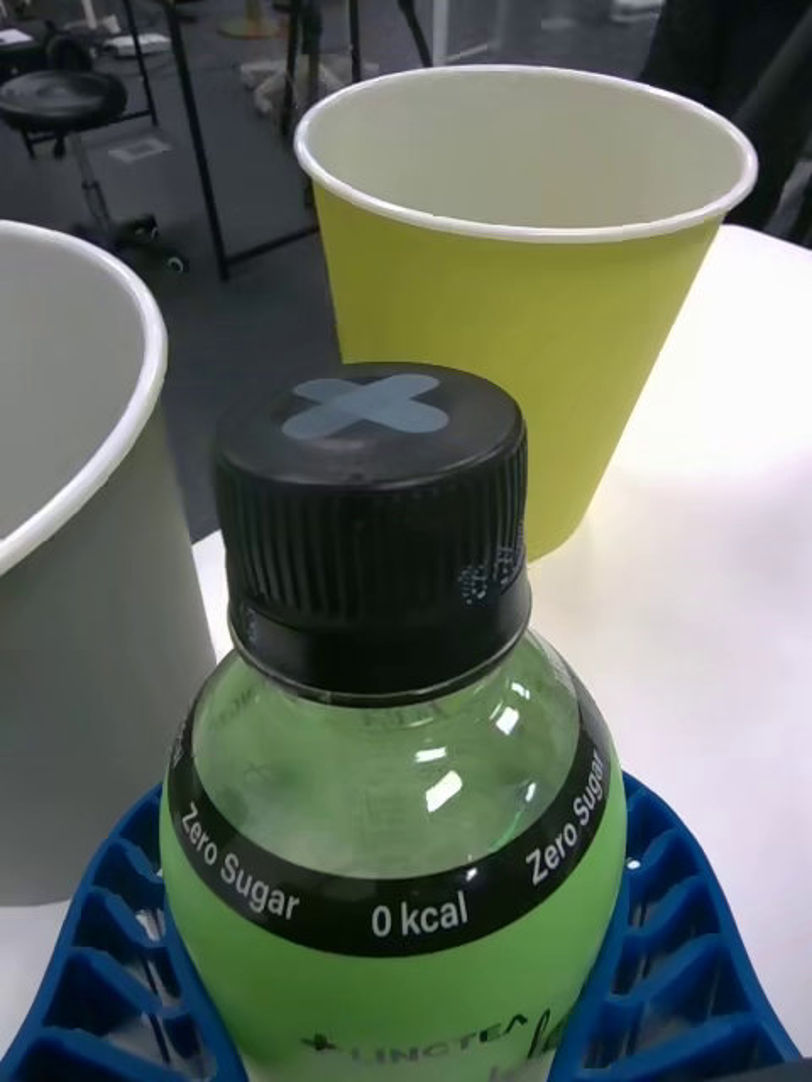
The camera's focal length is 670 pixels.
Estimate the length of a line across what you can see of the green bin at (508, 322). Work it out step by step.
Physical size ≈ 18.3 cm
Edge pixels: (305, 171), (658, 354)
Apparent size = sqrt((658 - 305)^2 + (354 - 171)^2) = 398 px
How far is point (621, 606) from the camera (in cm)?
41.2
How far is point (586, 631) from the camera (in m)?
0.40
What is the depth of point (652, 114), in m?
0.34
